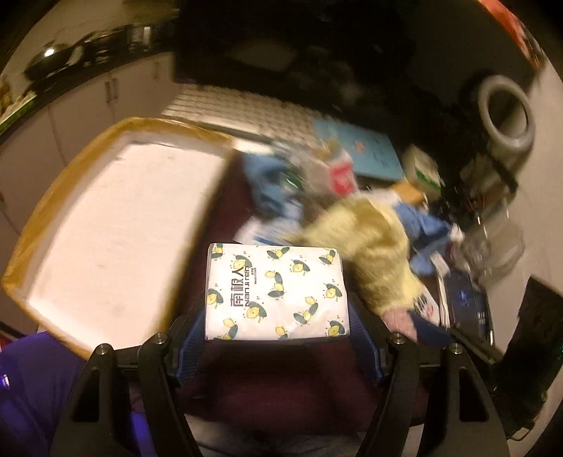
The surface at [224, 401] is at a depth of 0.126 metres.
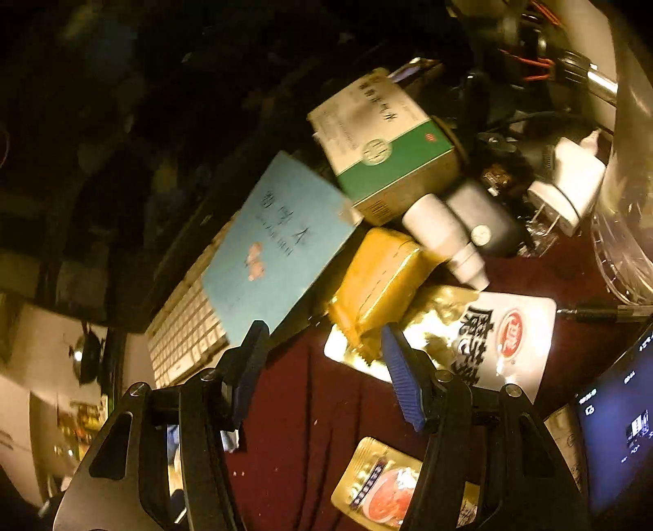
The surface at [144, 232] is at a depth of 0.244 metres.
